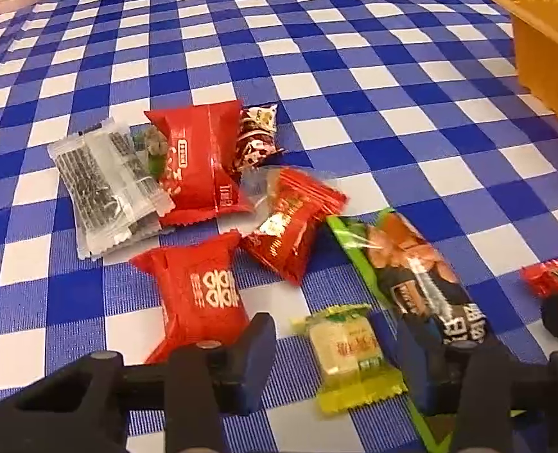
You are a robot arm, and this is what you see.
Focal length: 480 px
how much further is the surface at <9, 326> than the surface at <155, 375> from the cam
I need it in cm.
approx. 9.6 cm
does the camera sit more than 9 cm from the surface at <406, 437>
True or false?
true
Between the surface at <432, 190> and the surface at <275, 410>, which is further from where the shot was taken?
the surface at <432, 190>
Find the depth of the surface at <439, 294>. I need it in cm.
approx. 16.7 cm
